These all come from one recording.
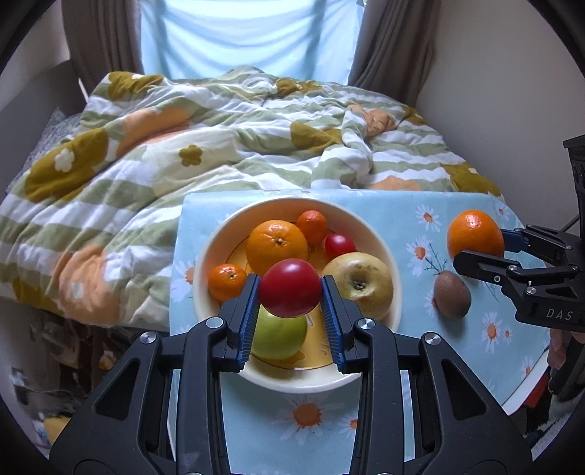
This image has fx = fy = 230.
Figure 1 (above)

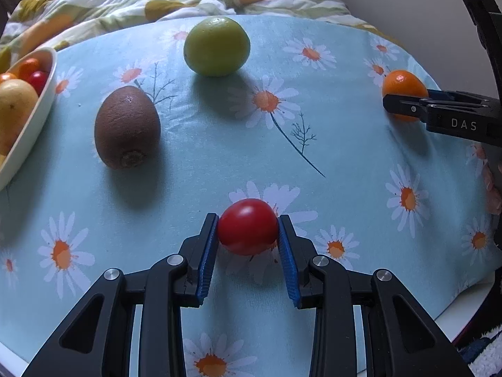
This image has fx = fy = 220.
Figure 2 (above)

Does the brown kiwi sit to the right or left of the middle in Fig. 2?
Left.
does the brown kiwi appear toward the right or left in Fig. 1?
Right.
